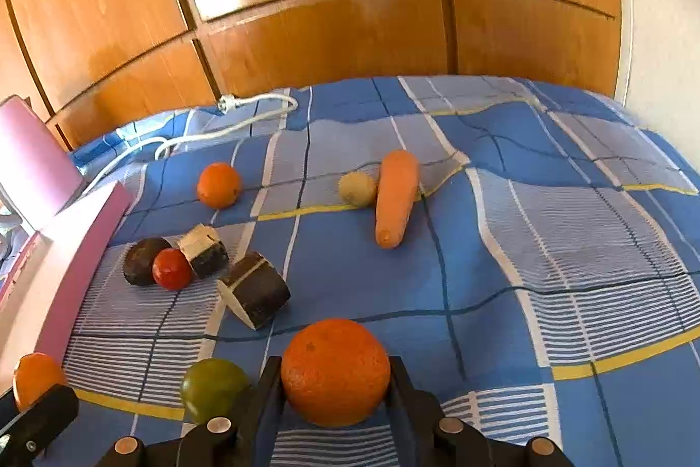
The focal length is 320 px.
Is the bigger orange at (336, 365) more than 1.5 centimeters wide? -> yes
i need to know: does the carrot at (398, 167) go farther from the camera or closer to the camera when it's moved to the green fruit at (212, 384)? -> closer
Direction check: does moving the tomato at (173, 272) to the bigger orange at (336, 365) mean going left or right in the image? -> right
